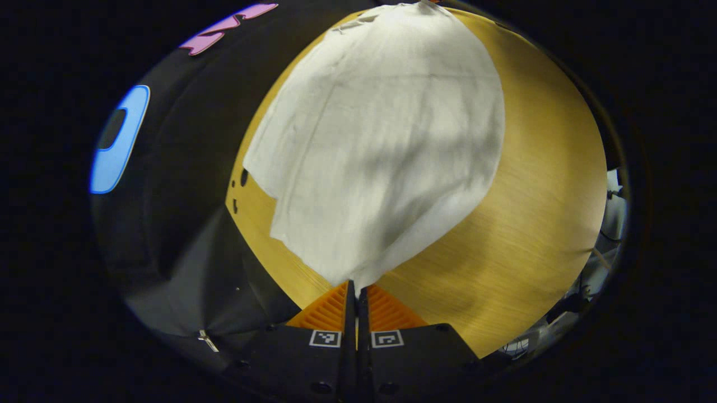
Q: What's the depth to pixel <232, 97>?
A: ~298 millimetres
Q: Is pixel <333, 293> further away from the camera than pixel <337, 319>?
A: Yep
Q: 86 millimetres: is pixel <432, 290> farther than that from the camera?
A: Yep
